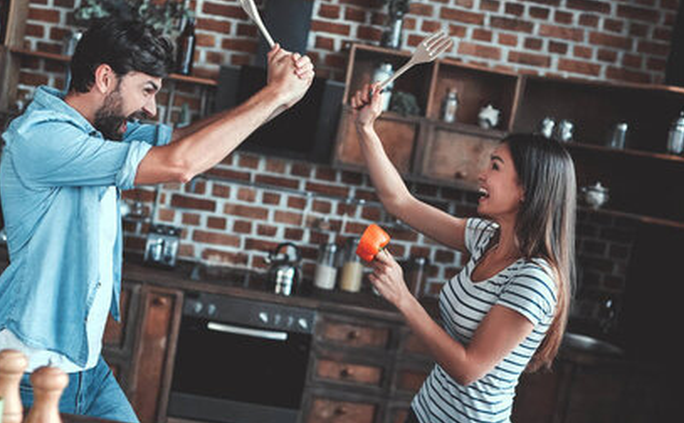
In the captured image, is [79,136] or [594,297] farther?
[594,297]

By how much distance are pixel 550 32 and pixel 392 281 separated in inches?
113

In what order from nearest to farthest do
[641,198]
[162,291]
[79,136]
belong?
[79,136] → [162,291] → [641,198]

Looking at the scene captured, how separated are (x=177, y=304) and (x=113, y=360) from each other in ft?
1.31

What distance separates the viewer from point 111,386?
215 cm

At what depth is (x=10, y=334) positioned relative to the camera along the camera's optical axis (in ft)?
6.49

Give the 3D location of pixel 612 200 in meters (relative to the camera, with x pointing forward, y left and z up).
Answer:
(4.48, -1.48, 0.06)

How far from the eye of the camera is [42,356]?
6.50 feet

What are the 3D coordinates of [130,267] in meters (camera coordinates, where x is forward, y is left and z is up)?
(3.83, 1.03, -0.27)

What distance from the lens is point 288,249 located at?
4315mm

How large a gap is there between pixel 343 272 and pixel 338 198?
44 centimetres

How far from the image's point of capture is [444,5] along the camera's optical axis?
4.40m

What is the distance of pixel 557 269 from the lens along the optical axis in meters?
2.10

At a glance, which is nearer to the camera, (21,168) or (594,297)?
(21,168)

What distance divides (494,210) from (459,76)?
225 cm

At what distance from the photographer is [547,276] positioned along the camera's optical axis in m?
2.04

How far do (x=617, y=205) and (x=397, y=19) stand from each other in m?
1.59

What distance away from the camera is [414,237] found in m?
4.50

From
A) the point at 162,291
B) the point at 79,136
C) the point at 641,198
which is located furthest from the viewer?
the point at 641,198

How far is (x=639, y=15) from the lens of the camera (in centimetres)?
452

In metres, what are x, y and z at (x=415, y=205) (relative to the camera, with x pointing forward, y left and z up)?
(2.63, -0.24, 0.02)

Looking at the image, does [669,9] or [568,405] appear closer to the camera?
[568,405]

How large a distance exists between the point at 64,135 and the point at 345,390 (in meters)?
2.28
